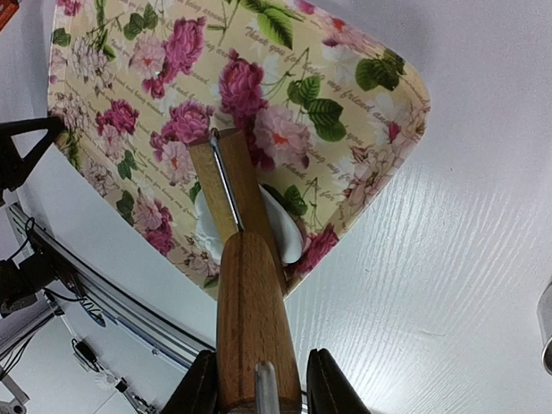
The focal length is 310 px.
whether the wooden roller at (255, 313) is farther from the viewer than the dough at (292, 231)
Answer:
no
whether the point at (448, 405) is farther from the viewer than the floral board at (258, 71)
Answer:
yes
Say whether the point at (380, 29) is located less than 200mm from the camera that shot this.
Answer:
yes
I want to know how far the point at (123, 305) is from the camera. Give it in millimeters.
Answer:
The camera is 370mm from the point at (123, 305).
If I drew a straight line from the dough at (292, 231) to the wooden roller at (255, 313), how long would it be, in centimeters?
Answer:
roughly 7.2cm
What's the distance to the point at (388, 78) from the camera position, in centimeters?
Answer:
About 12.3cm from the camera.
